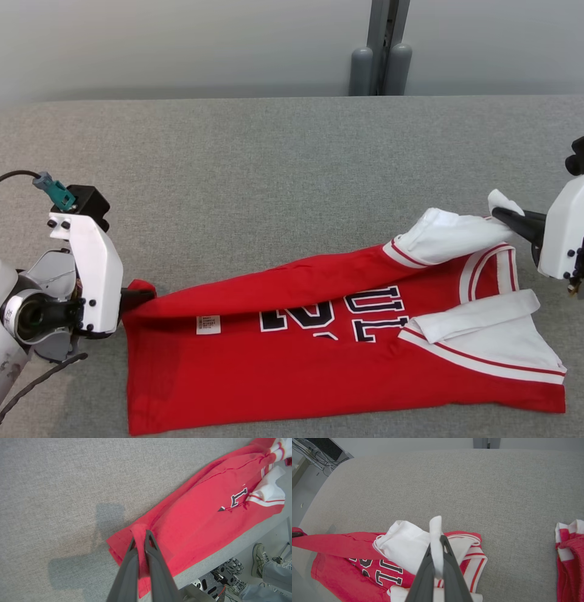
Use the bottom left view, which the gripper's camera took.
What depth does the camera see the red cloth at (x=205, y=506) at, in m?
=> approximately 0.168 metres
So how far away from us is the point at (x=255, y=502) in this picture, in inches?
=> approximately 8.9 inches
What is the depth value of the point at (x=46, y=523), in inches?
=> approximately 5.1 inches
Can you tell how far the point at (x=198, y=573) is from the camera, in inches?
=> approximately 9.0 inches
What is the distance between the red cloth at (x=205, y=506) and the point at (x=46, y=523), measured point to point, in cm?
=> approximately 21.1 centimetres
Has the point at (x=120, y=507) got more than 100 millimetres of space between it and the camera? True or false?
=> true
